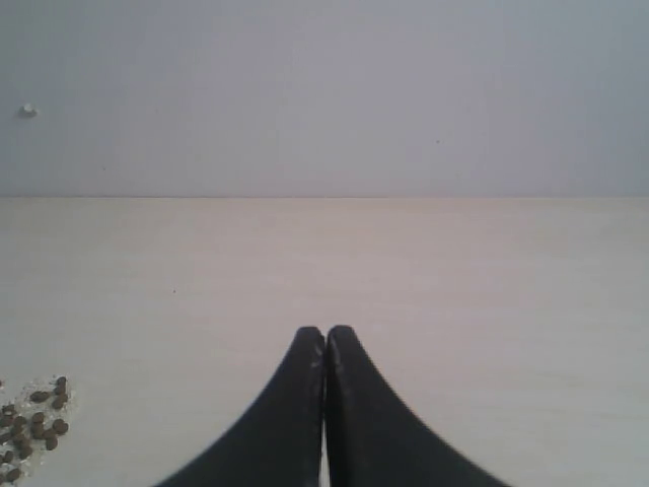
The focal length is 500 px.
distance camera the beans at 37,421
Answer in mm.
360mm
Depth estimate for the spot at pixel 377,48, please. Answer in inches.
24.0in
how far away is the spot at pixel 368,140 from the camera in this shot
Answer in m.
0.665m
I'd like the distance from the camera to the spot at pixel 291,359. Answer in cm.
9.8cm
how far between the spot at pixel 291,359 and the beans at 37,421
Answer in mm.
348mm
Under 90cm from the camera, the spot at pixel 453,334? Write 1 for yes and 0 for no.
1
